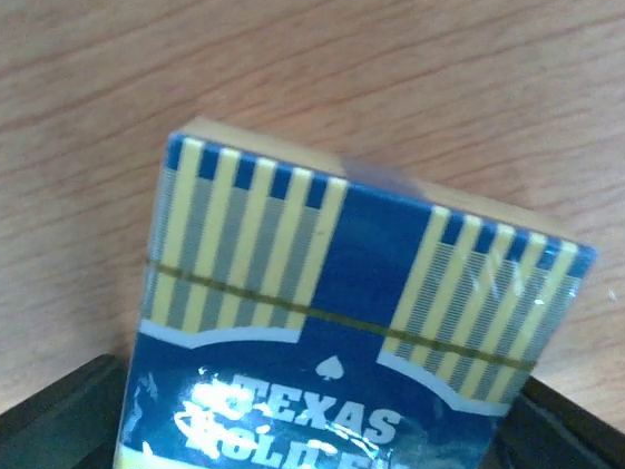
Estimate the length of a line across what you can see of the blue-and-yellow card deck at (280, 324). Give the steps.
True span ≈ 6.2 cm
Edge pixels: (142, 302), (534, 365)
Span in pixels = √((534 - 142)² + (365 - 302)²) = 397 px
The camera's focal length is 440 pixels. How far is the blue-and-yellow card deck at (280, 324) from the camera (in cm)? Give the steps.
Distance from the camera = focal length × true span / span in pixels = 440 × 6.2 / 397 = 6.9 cm
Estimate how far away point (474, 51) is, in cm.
7.3
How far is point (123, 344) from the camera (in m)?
0.094
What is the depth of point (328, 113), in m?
0.077
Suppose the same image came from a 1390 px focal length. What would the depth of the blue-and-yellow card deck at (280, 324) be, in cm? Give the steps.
Distance from the camera = focal length × true span / span in pixels = 1390 × 6.2 / 397 = 21.7 cm
